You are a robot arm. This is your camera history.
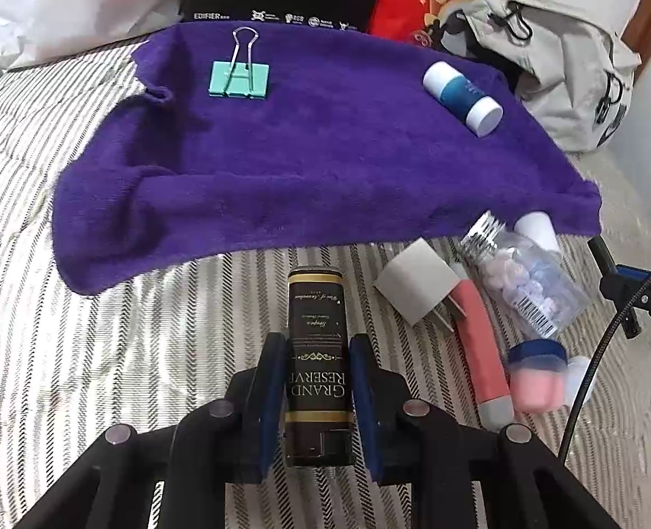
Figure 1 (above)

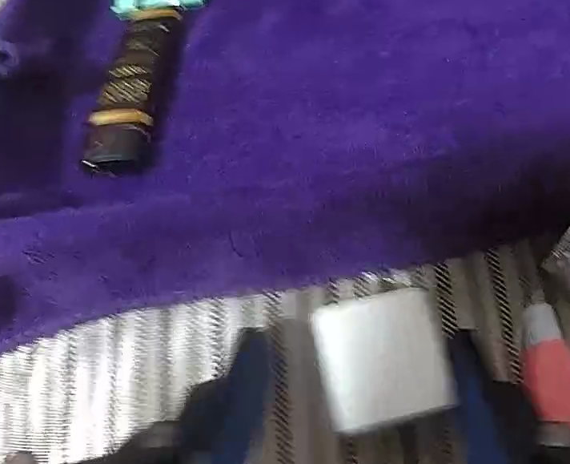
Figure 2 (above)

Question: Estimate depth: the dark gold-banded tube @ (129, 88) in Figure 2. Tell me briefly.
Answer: 16.2cm or so.

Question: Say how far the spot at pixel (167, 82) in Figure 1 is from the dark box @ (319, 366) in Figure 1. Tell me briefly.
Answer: I get 19.2cm.

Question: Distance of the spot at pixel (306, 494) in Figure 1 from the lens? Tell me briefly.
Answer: It's 10.8cm away.

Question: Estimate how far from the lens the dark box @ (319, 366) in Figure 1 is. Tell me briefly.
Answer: Somewhere near 11.4cm.

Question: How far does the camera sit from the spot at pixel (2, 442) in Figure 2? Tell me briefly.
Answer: 12.5cm from the camera.

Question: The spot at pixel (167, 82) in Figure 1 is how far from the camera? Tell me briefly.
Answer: Depth: 17.9cm.

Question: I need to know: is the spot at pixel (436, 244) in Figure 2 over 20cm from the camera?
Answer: no

